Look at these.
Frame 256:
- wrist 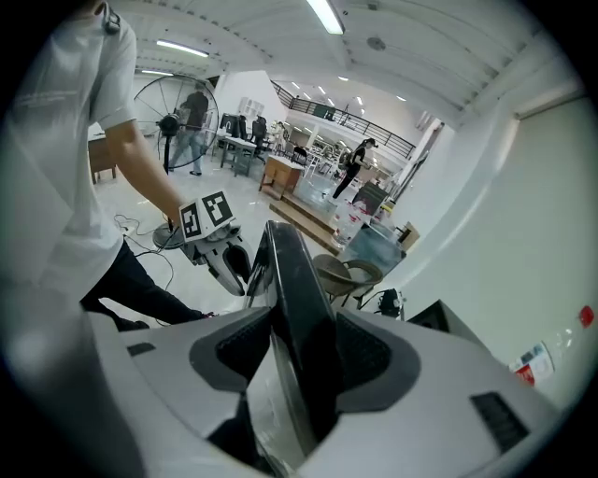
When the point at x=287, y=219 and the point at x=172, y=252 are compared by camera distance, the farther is the point at x=287, y=219.
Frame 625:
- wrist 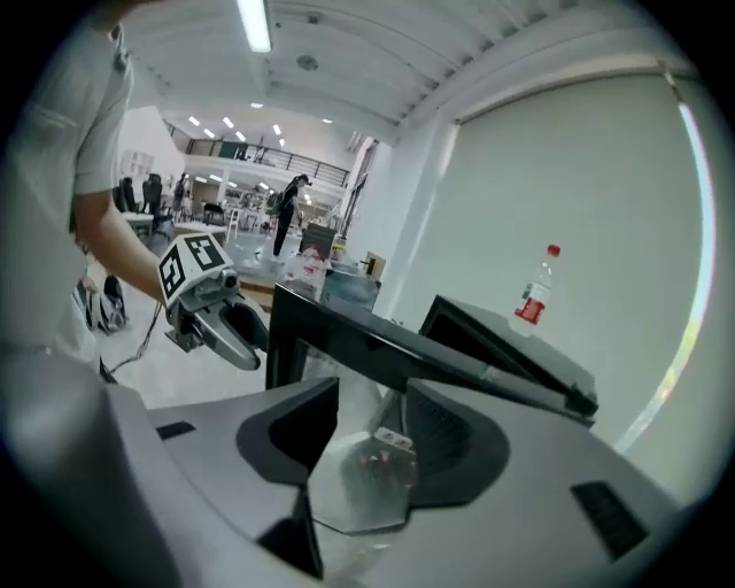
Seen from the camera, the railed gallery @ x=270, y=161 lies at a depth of 4.67 m.
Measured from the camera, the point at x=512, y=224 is 0.76 m away.
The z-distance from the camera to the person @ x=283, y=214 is 2.79 m.
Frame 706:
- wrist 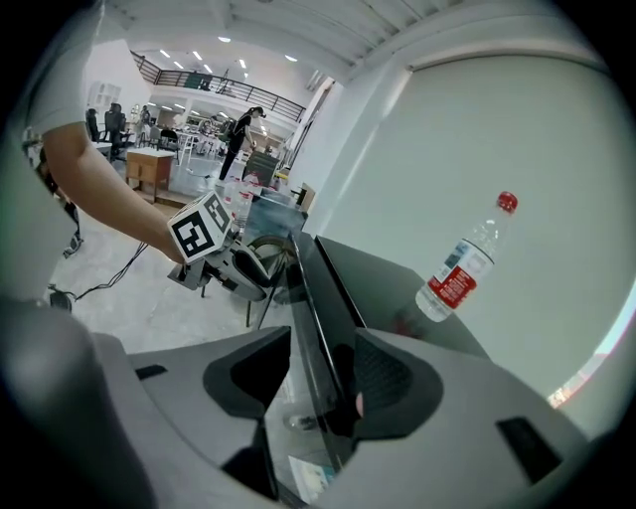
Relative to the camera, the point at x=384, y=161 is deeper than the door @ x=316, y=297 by 0.82 m.
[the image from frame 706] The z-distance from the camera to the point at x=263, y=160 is 2.21 m.
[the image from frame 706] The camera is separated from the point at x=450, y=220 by 0.53 m.
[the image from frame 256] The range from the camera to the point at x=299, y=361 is 0.08 m.
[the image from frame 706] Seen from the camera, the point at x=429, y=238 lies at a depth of 0.61 m.
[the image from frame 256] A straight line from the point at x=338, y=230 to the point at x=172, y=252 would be 2.11 m long.
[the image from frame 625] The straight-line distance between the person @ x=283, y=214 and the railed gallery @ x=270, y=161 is 4.21 m.
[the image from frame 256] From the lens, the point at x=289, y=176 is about 2.38 m away.
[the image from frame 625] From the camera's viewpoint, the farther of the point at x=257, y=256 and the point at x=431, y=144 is the point at x=257, y=256.
